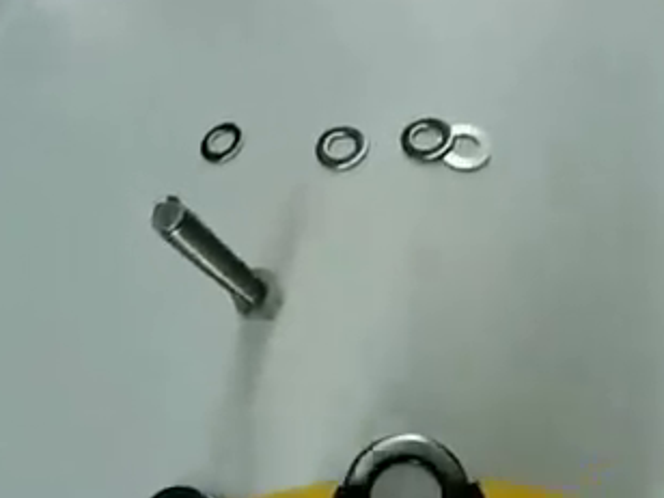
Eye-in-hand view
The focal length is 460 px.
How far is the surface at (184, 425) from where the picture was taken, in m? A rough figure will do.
Roughly 0.14 m.
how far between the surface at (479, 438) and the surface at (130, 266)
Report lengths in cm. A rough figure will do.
Best guess: 14 cm.
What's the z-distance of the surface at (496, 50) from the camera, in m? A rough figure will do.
Around 0.18 m.
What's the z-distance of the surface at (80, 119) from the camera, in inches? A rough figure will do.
It's about 9 in away.
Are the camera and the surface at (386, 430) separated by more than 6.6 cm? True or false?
True
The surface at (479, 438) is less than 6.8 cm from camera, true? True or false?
False
